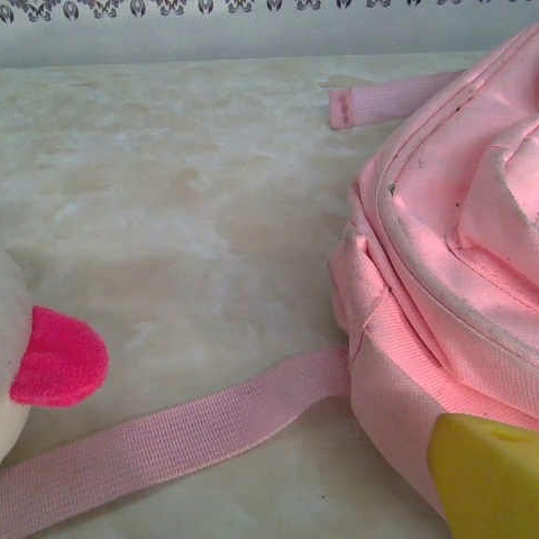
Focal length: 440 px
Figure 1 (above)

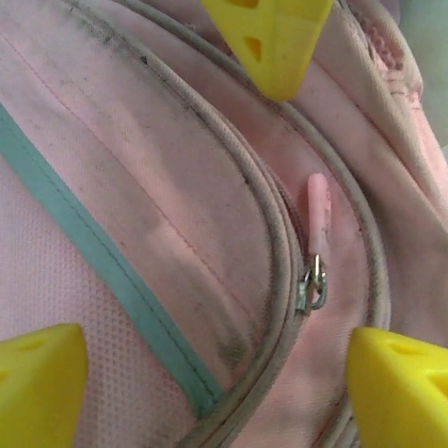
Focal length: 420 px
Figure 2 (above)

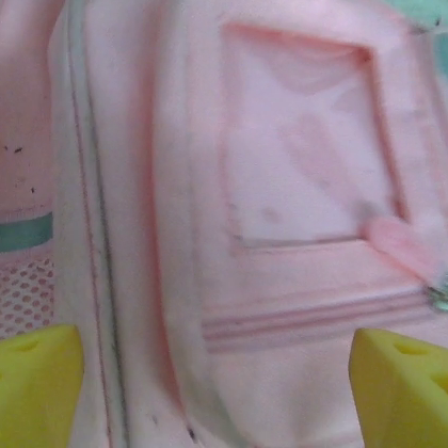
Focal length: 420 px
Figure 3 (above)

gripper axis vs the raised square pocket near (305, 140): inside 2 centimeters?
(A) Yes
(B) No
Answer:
B
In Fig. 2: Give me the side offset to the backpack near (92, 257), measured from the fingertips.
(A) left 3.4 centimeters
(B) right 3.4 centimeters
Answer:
A
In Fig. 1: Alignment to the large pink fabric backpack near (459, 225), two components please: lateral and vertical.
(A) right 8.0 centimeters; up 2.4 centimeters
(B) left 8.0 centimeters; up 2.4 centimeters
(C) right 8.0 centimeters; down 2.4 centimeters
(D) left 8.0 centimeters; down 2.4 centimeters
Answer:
A
